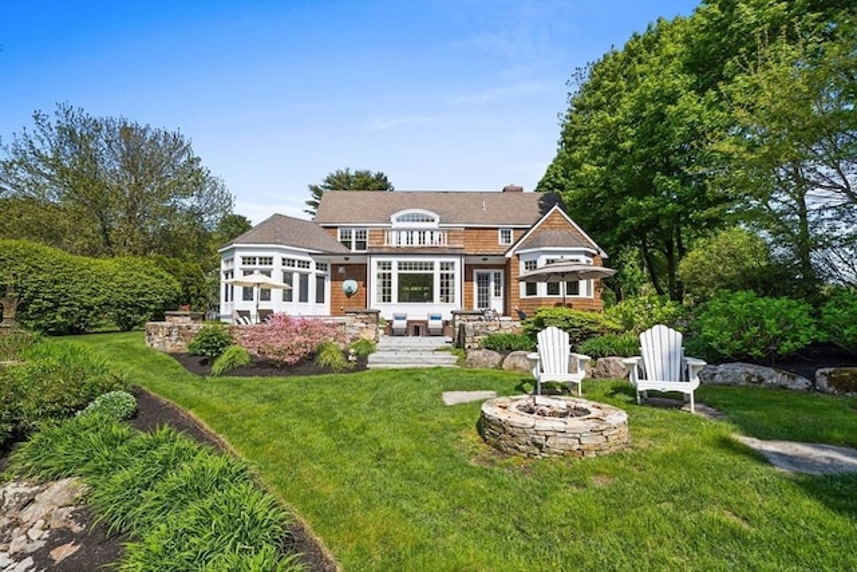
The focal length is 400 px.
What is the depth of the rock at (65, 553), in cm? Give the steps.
Endpoints: (54, 561), (80, 545)
Physical size: about 25.0 cm
Size in pixels = sqrt((80 - 54)^2 + (561 - 545)^2) = 31 px
Depth = focal length * physical size / size in pixels = 400 * 25.0 / 31 = 322.6 cm
